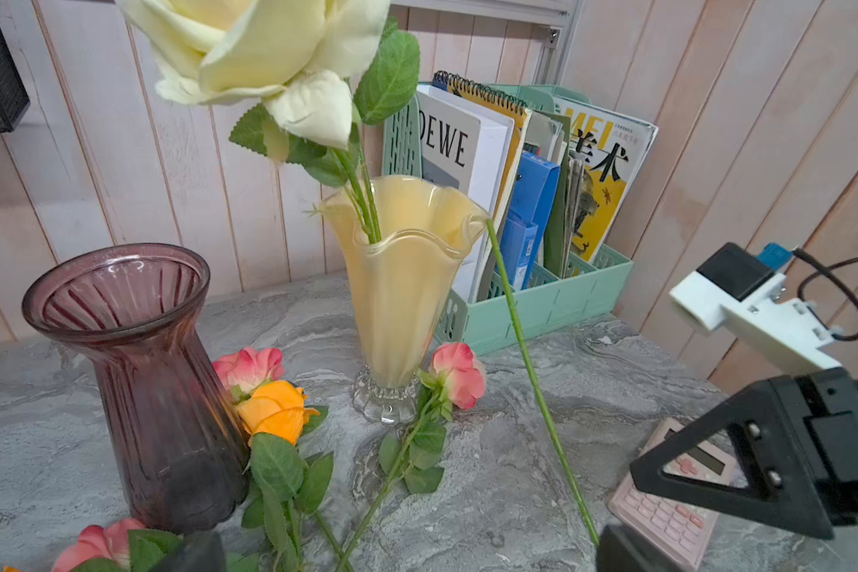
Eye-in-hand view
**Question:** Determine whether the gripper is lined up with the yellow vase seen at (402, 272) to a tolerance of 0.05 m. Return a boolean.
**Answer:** True

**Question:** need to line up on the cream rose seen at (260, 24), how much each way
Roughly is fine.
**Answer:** 0.04 m to the left, 0.11 m up

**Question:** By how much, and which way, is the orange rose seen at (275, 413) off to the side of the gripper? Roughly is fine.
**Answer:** 0.12 m to the left

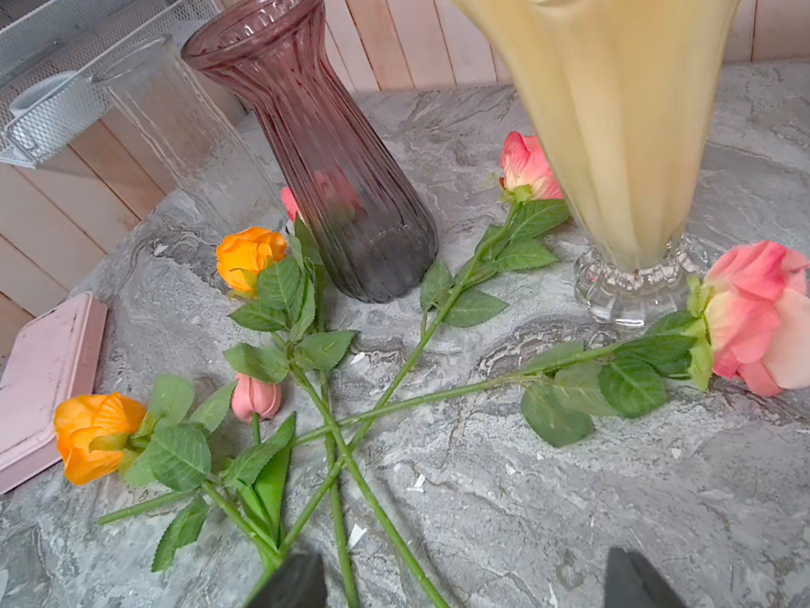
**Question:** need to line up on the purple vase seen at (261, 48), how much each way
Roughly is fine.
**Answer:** 0.12 m to the left, 0.08 m up

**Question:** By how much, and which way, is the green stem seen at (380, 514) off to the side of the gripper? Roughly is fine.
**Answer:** 0.05 m to the left

